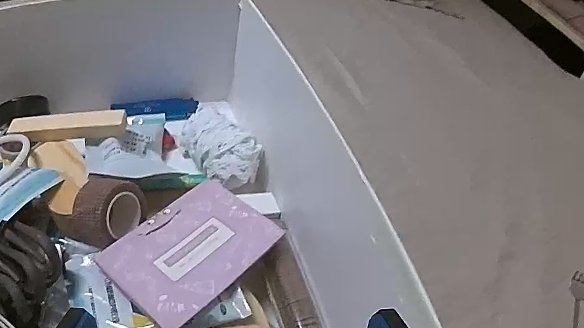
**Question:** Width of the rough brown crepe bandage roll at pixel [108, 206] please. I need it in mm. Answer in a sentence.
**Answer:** The width of the rough brown crepe bandage roll at pixel [108, 206] is 46 millimeters.

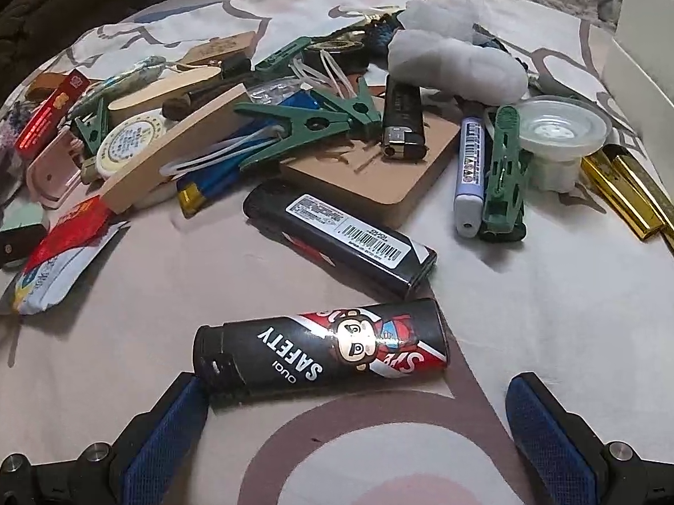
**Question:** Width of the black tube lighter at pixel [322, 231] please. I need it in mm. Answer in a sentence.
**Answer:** The width of the black tube lighter at pixel [322, 231] is 21 millimeters.

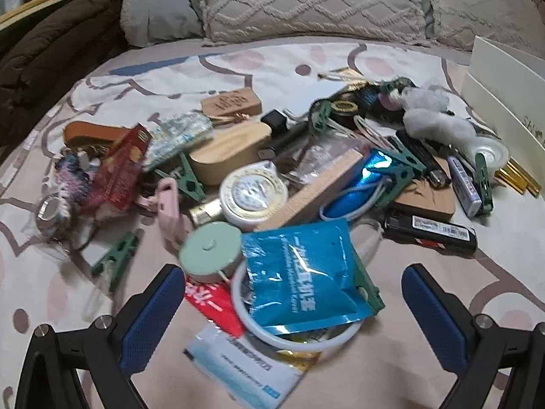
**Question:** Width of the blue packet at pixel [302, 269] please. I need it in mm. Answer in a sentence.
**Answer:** The width of the blue packet at pixel [302, 269] is 57 millimeters.

